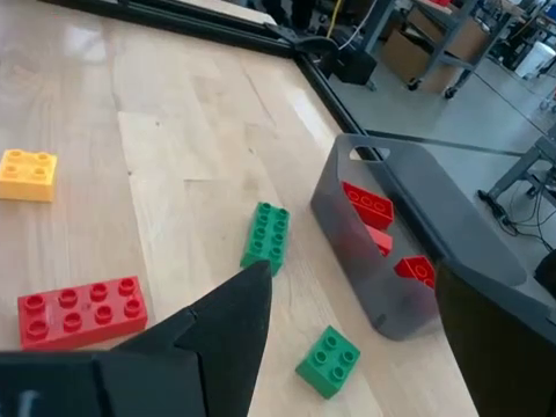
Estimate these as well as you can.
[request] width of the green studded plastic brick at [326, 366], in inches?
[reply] That'd be about 1.2 in.
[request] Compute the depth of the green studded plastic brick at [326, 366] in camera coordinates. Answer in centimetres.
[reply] The camera is 26.3 cm from the green studded plastic brick at [326, 366].
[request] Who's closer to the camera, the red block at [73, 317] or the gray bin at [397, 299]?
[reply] Closer: the red block
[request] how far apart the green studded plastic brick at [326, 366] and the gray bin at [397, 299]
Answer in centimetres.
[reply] 8.1 cm or so.
